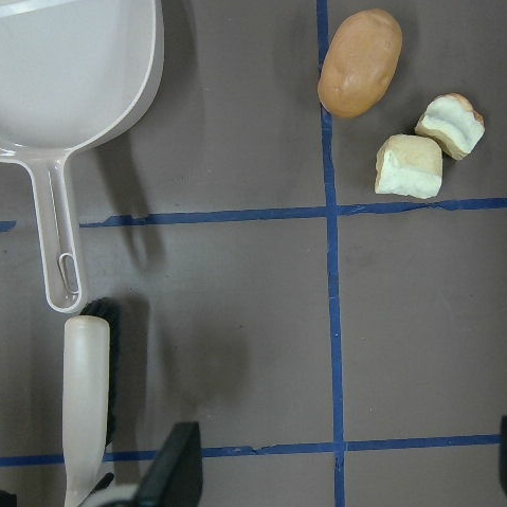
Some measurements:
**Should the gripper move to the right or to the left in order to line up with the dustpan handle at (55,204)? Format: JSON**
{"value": "left"}

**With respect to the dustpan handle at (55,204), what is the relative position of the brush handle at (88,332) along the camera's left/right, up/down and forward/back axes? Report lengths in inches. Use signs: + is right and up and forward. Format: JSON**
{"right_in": 0.5, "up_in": -4.2, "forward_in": 1.1}

